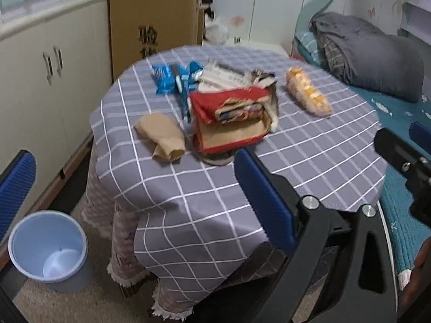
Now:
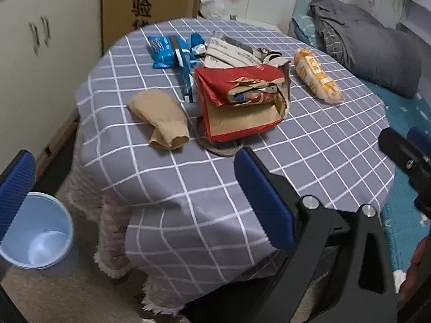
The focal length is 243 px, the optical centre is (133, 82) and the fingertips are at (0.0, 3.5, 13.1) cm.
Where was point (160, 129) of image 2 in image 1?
[161, 145]
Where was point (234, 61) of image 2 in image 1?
[226, 84]
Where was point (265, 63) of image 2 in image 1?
[254, 85]
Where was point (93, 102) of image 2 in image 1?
[105, 125]
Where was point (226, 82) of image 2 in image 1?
[214, 103]
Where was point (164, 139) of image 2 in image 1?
[164, 152]
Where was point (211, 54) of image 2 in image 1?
[204, 80]
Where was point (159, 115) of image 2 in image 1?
[160, 133]
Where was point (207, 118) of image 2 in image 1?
[200, 135]
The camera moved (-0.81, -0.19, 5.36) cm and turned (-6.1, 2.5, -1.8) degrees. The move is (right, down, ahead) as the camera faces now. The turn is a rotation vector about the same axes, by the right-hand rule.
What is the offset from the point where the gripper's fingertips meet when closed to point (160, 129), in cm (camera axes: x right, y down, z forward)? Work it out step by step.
Same point in image 1: (161, 145)
Lens distortion: small
With the camera's turn undone = (161, 145) rotated by (6.1, -2.5, 1.8) degrees = (148, 119)
Shift in x = 148 − 160 = -12 px
Pixels from centre = 148 − 133 = 15 px
Depth = (focal length × move right − pixels from centre × move ahead) / shift = (243 × (-0.81) − 15 × 5.36) / (-12) = (-196.83 − 80.4) / (-12) = -277.23 / (-12) = 23.1 cm
Right of the camera = (x − centre x) × depth / focal length = (160 − 133) × 23.1 / 243 = 2.6 cm
Down from the camera = (y − centre y) × depth / focal length = (129 − 82) × 23.1 / 243 = 4.5 cm
Offset = (right, down, depth) − fingertips = (2.6, 4.5, 23.1) − (0.0, 3.5, 13.1) = (2.6, 1.0, 10.0) cm
Would closing now pinch that exact spot? no
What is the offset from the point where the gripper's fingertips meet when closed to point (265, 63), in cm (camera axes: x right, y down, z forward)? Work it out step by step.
Same point in image 1: (254, 85)
Lens distortion: too large to triangulate
Depth ≈ 30.6 cm
Right of the camera ≈ 18.7 cm
Down from the camera ≈ -2.7 cm
Offset = (right, down, depth) − fingertips = (18.7, -2.7, 30.6) − (0.0, 3.5, 13.1) = (18.7, -6.2, 17.5) cm
Would closing now pinch that exact spot? no
